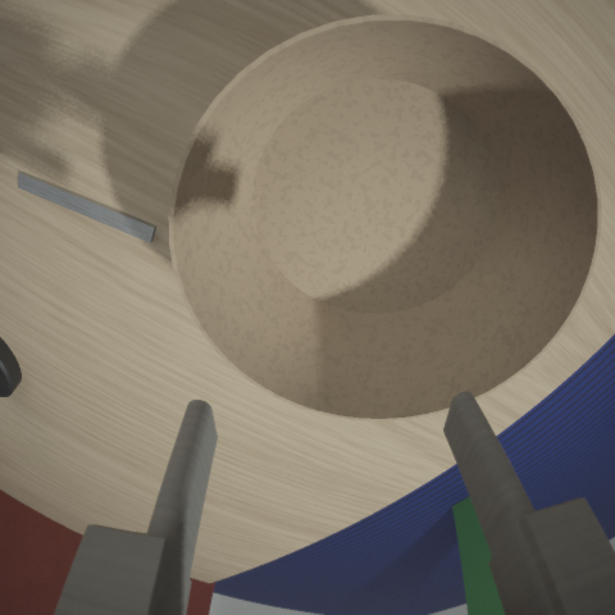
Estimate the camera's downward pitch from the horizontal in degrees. 56°
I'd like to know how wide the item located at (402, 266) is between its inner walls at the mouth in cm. 16.6 centimetres
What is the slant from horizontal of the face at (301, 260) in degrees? 0°
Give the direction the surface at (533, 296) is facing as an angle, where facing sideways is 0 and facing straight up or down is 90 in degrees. 13°
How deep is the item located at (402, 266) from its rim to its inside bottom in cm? 6.5 centimetres
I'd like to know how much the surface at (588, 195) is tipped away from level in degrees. 85°
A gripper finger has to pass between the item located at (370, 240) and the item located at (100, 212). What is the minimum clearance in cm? 5.5 centimetres
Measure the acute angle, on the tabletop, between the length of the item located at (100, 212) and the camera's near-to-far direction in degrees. 70°
